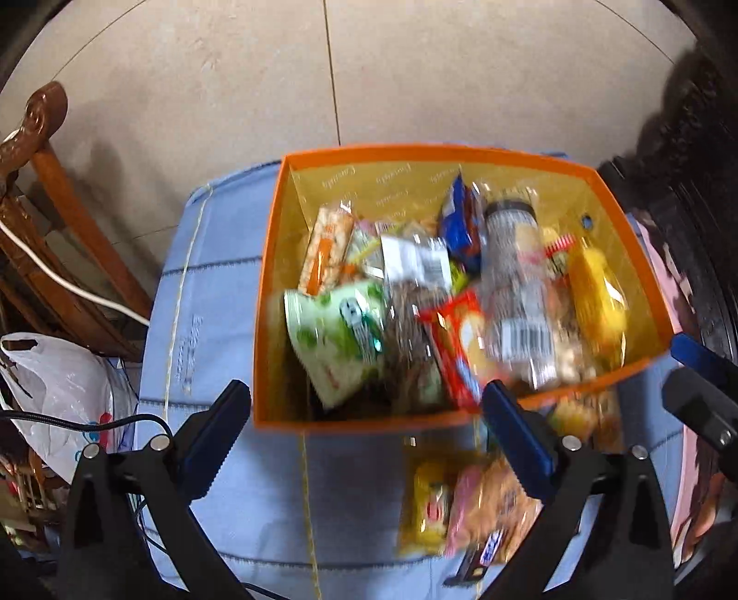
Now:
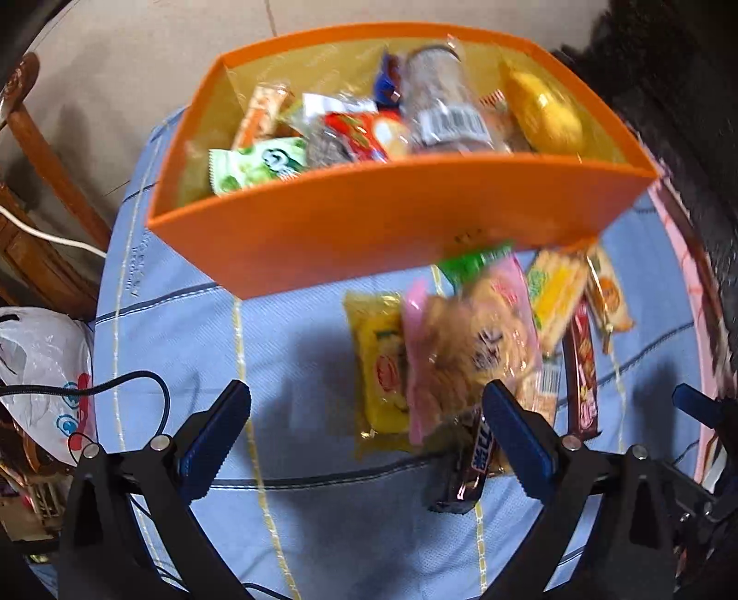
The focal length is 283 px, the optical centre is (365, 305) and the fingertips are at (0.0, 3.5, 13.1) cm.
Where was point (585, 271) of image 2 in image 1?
[594, 418]
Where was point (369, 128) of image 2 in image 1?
[456, 329]
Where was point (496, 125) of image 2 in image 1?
[555, 309]
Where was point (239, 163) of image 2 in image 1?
[316, 316]
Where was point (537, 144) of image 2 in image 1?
[586, 332]
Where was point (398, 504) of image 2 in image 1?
[420, 582]
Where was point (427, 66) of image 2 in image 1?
[510, 241]
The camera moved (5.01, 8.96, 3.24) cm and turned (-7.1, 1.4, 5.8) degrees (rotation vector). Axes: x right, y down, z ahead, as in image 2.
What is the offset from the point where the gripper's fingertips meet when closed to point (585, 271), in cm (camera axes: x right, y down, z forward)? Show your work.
In image 1: (594, 418)
Lens distortion: too large to triangulate
Depth by eye: about 17.1 cm
Right of the camera: about 17.1 cm
Down from the camera: about -2.7 cm
From the fingertips = (right, down, depth) - fingertips = (17.1, -2.7, 17.1) - (0.0, 3.5, 13.1) = (17.1, -6.2, 4.0) cm
Would closing now pinch that exact spot? no
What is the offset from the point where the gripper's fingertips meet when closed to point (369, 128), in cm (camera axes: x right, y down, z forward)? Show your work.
In image 1: (456, 329)
Lens distortion: too large to triangulate
Depth by eye: about 14.0 cm
Right of the camera: about 0.2 cm
Down from the camera: about -10.2 cm
From the fingertips = (right, down, depth) - fingertips = (0.2, -10.2, 14.0) - (0.0, 3.5, 13.1) = (0.2, -13.7, 0.9) cm
Would closing now pinch that exact spot? no
